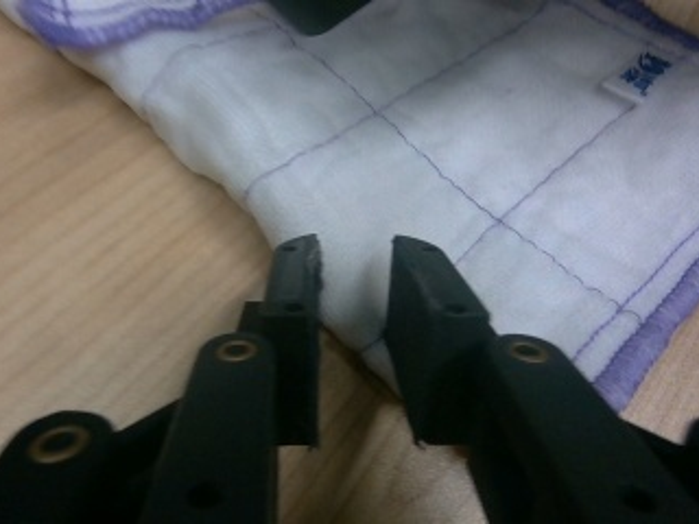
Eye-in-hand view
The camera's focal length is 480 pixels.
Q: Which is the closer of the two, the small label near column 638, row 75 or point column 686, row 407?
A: point column 686, row 407
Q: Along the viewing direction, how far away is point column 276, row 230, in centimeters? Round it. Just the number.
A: 11
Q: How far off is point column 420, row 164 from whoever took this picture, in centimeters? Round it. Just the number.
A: 13
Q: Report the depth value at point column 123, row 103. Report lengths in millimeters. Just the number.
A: 142
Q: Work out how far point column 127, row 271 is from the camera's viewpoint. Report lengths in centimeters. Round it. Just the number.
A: 12
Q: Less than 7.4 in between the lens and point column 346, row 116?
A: yep
